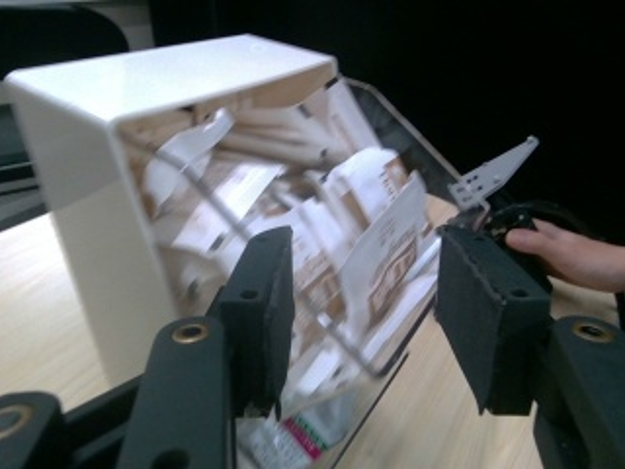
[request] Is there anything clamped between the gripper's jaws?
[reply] No, the jaws are open and don't appear to be gripping anything.
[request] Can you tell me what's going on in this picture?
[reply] A robot's dark gripper jaws are in front of an open, pale box full of white and brown packets on a light wood surface, with a person's hand at the right.
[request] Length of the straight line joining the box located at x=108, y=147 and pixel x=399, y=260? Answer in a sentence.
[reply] I get 12 cm.
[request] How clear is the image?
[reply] It's somewhat blurry and grainy, with a very dark background.
